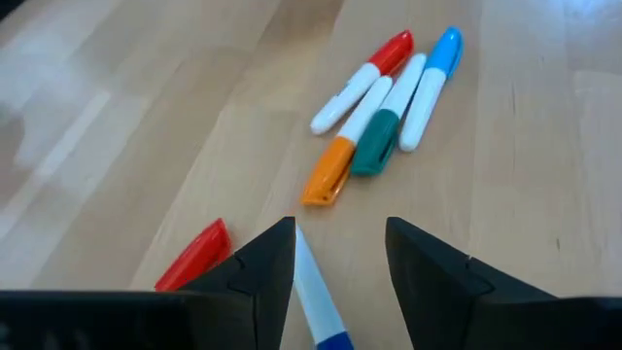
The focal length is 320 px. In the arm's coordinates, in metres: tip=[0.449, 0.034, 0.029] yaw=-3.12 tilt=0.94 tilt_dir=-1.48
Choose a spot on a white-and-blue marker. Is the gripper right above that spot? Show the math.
White-and-blue marker: pixel (316, 291)
Spot straight below the gripper: (345, 261)
Offset right in the picture ≈ -0.011 m
Offset up in the picture ≈ -0.014 m
Picture right, in the arm's axes = (cos(yaw), sin(yaw)) = (cos(-3.12), sin(-3.12)) = (-1.000, -0.022)
Picture up, in the arm's axes = (-sin(yaw), cos(yaw)) = (0.022, -1.000)
Move = offset right × picture right + offset up × picture up = -0.011 × (-1.000, -0.022) + (-0.014) × (0.022, -1.000) = (0.011, 0.014) m
New position = tip + move = (0.449, 0.034) + (0.011, 0.014) = (0.460, 0.048) m
Length of the move = √(0.011² + 0.014²) = 0.018 m
Lined up (within 0.02 m)? 0.018 < 0.02, so yes
